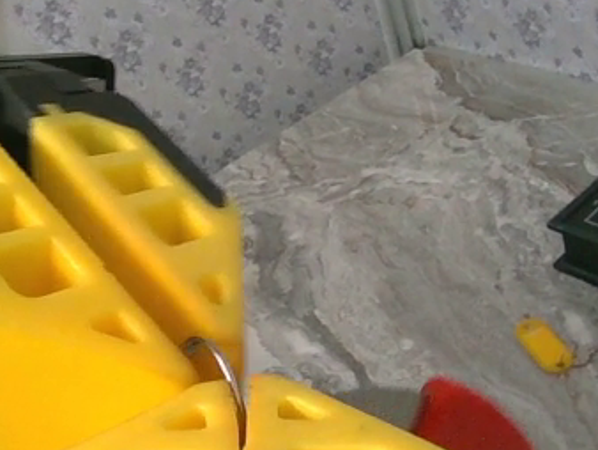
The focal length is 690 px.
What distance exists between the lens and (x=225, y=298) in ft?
0.36

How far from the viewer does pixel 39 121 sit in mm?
123

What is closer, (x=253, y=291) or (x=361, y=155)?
(x=253, y=291)

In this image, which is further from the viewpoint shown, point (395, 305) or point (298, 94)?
point (298, 94)

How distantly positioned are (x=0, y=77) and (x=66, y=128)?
21 mm

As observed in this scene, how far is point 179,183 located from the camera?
12.5cm

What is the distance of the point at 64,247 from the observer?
10.0 centimetres

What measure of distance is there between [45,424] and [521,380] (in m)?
0.42

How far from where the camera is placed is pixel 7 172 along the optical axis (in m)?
0.11

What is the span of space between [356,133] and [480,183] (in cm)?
17.8

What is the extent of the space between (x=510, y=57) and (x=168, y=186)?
0.77 m

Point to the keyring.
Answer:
(220, 360)

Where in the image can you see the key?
(540,344)

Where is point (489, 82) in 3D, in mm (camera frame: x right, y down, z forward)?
(209, -159, 776)

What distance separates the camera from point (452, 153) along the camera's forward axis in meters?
0.69

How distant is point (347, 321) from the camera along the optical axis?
0.56 meters

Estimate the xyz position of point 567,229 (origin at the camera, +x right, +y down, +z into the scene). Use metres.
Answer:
(0.186, 0.002, 0.504)

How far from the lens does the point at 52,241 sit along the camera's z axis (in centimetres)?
10.0

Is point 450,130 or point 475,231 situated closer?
point 475,231
